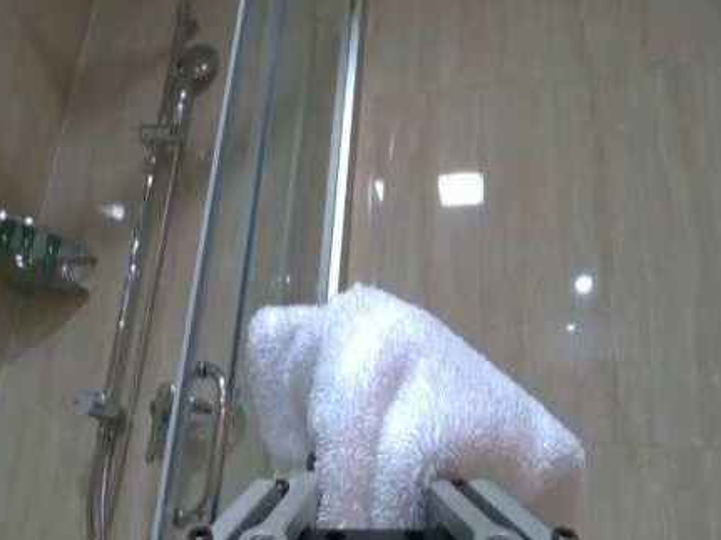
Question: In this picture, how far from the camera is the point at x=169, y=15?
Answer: 5.2 feet

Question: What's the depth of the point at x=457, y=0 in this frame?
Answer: 4.5 feet

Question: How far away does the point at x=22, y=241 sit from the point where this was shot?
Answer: 4.2 feet

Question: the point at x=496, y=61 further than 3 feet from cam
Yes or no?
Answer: yes

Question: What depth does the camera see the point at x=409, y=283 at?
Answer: 3.8 feet

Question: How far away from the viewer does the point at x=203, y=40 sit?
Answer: 4.9 feet

